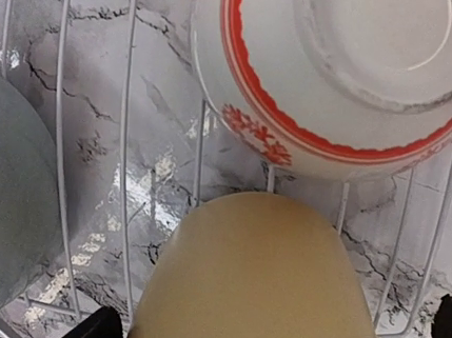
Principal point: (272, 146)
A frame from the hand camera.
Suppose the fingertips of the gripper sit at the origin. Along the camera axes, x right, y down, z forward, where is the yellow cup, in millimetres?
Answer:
(-6, -12, -13)
